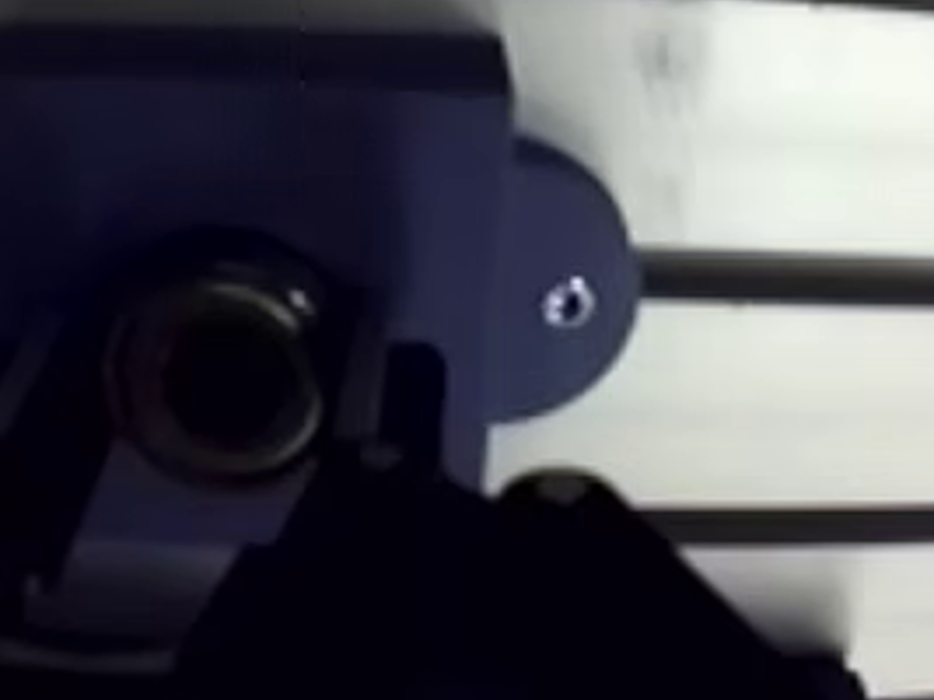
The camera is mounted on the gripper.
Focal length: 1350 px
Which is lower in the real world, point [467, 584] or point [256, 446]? It's point [256, 446].
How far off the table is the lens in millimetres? It's 185mm up.
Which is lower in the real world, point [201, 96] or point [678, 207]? It's point [678, 207].
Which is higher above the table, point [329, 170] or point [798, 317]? It's point [329, 170].
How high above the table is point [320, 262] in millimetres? Its height is 23mm.
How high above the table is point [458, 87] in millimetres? It's 20mm up.
